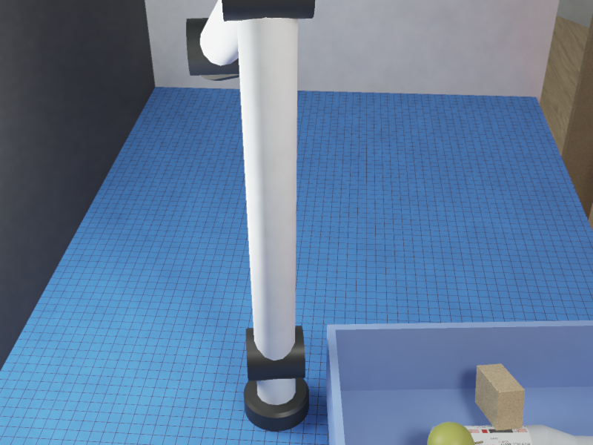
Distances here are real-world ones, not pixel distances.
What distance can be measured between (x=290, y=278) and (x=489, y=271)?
0.555 metres

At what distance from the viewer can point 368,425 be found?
102.9cm

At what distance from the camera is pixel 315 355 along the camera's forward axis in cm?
114.3

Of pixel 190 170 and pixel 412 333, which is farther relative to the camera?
pixel 190 170

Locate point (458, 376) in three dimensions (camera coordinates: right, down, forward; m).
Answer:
(0.228, 0.216, 1.068)

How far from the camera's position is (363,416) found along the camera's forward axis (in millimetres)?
1042

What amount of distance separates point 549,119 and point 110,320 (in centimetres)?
251.6

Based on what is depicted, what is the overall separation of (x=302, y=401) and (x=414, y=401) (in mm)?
162

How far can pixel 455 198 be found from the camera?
1498mm

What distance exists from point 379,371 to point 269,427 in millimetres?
171

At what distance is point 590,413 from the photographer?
1043 mm

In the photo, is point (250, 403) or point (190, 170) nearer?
point (250, 403)

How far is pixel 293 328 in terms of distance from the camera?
3.096ft

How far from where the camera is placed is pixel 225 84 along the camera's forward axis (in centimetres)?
192.1

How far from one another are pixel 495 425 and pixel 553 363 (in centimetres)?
16.6

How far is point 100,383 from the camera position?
1099mm

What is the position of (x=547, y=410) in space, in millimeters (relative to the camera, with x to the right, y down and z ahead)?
(346, 259, 1048)

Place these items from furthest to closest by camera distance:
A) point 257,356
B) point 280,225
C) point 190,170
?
point 190,170 → point 257,356 → point 280,225

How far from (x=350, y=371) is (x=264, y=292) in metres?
0.252

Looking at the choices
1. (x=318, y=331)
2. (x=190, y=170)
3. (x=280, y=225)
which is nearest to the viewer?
(x=280, y=225)

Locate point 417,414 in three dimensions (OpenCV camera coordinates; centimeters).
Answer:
(16.7, 26.3, 104.4)

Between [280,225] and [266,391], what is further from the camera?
[266,391]

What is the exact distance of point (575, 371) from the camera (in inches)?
42.00
